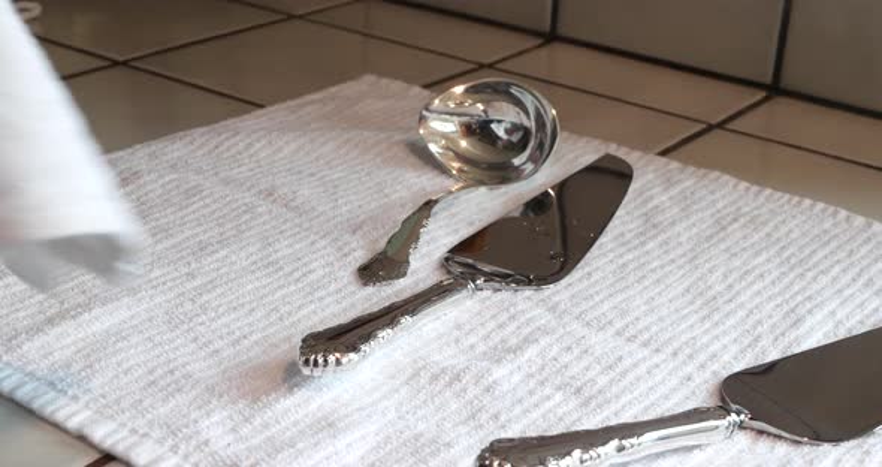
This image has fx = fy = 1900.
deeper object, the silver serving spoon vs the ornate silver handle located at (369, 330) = the silver serving spoon
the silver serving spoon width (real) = 0.059 m
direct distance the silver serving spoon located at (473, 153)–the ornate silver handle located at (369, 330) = 0.209 m
